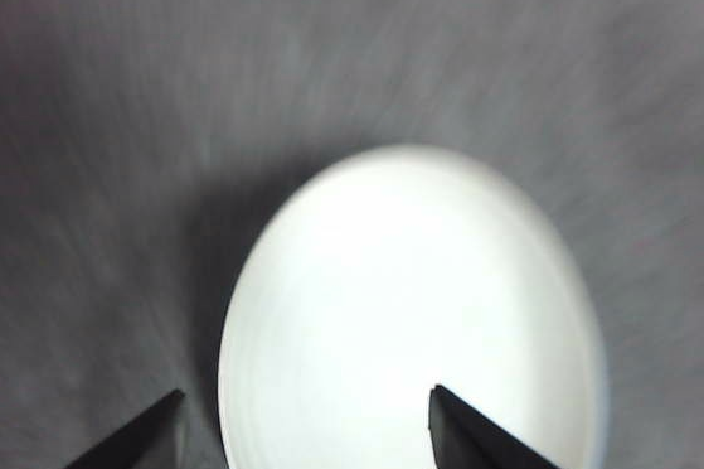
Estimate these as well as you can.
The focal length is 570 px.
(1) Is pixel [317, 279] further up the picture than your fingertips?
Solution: Yes.
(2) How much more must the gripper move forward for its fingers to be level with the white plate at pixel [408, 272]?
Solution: 15.7 centimetres.
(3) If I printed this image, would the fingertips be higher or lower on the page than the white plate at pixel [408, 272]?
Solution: Lower.
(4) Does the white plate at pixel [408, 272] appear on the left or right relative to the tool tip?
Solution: Right.
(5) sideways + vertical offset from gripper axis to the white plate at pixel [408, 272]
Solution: 4.7 centimetres to the right, then 3.0 centimetres down.
